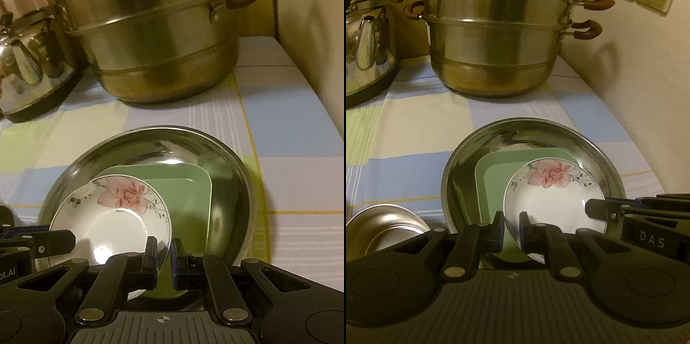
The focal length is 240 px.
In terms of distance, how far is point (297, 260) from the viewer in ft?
0.59

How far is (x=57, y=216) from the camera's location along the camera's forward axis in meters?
0.17

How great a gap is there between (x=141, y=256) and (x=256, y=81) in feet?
1.16

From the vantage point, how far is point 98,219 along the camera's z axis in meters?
0.18

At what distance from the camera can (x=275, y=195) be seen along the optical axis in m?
0.23

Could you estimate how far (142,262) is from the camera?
0.09 m

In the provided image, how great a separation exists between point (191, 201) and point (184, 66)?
0.19 m

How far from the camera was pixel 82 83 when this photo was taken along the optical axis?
510 mm

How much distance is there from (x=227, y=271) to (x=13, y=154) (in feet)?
1.51

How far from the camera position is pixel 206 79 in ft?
1.10

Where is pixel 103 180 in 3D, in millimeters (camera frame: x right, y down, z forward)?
(-52, 6, 181)

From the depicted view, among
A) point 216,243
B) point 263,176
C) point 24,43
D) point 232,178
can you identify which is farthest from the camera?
point 24,43

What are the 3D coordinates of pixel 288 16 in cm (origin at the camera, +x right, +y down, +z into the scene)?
(22.9, -30.5, 36.9)

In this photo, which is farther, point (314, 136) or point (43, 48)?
point (43, 48)

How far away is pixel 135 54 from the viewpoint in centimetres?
29.7

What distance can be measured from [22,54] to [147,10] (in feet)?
0.79

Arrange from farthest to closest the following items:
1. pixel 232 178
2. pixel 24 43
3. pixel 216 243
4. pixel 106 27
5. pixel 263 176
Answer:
pixel 24 43 → pixel 106 27 → pixel 263 176 → pixel 232 178 → pixel 216 243

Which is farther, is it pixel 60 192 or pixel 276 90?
pixel 276 90

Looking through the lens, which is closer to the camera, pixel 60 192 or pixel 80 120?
pixel 60 192

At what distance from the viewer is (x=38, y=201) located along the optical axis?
297 mm

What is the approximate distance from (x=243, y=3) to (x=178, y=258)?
11.10 inches

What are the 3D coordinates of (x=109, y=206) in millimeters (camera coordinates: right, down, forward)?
(-48, 27, 183)

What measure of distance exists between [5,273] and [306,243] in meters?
0.22
